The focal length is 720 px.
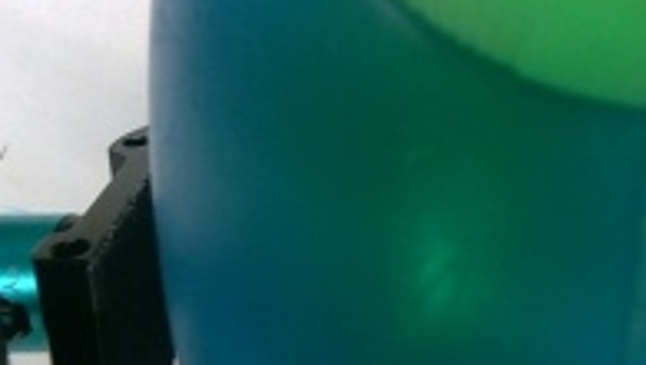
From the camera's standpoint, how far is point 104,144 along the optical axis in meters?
0.211

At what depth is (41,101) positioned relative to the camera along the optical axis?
8.43 inches

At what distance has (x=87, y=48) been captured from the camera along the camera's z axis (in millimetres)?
216

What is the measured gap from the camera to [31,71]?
0.216 meters

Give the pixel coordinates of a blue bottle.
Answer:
(581, 270)

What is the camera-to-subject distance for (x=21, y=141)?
212 millimetres

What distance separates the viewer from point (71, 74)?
0.215 m

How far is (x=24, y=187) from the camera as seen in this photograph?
209 mm
